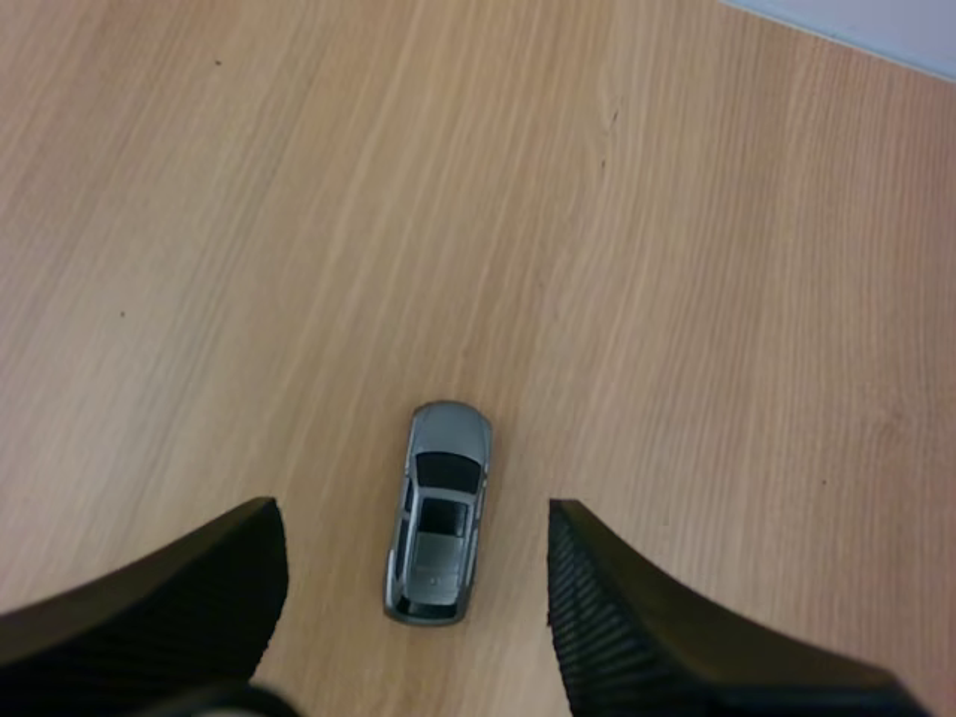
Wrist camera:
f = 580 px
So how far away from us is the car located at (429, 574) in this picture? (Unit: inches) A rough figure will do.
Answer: I'd estimate 6 inches.
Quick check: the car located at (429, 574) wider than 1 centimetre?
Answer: yes
